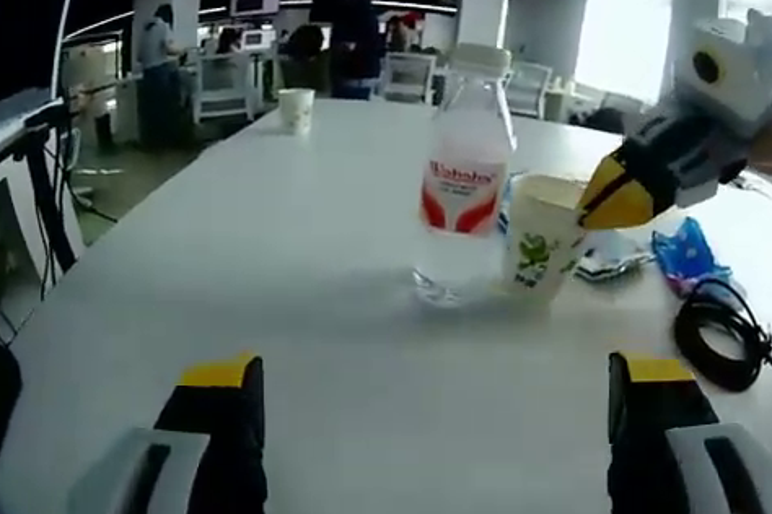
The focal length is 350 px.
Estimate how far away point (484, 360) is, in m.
0.20
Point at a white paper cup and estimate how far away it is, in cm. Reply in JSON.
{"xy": [546, 236], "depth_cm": 22.0}
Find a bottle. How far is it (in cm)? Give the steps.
Pixel: (474, 139)
Endpoints: (423, 171), (504, 181)
Size in the image = sqrt((504 - 423)**2 + (181 - 171)**2) = 82 px
Real size ~ 4.8 cm
Depth = focal length * real size / size in the image = 350 * 4.8 / 82 = 20.5 cm
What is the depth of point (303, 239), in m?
0.30
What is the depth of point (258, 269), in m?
0.25
